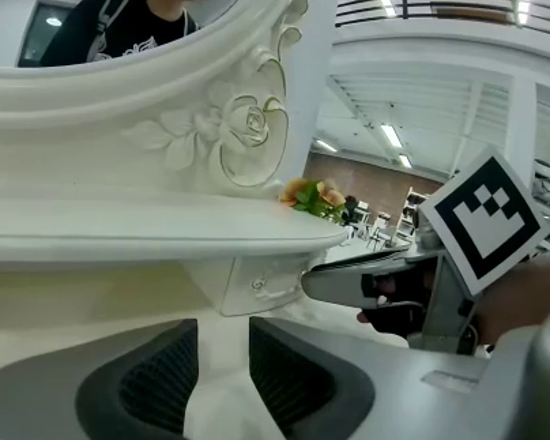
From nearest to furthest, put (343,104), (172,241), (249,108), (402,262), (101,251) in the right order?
1. (101,251)
2. (172,241)
3. (402,262)
4. (249,108)
5. (343,104)

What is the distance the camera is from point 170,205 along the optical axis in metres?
0.157

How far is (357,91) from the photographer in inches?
123.19

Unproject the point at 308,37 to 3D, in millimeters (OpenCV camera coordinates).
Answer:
(77, -327, 306)

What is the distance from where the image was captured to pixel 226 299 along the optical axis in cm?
17.5

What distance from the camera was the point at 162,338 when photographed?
0.076 m

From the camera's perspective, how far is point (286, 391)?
0.254 feet

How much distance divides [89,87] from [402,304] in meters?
0.306

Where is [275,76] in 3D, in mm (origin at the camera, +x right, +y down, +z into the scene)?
(8, -191, 246)

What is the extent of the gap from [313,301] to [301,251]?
111 millimetres

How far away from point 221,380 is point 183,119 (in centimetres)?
23.6

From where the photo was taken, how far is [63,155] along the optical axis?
111mm

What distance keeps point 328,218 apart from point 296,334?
0.263m

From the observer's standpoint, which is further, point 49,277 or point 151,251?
point 49,277

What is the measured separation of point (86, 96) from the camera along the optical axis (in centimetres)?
10.3

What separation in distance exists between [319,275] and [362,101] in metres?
4.178

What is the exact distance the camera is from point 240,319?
0.183 meters

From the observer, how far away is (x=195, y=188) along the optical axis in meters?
0.227

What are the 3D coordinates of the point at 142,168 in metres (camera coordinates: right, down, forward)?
(-0.129, -0.053, 0.172)

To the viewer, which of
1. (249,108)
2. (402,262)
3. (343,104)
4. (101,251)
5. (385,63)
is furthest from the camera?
(343,104)

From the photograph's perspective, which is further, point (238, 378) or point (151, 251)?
point (238, 378)

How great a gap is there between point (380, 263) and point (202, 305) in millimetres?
165

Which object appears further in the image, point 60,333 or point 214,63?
point 214,63
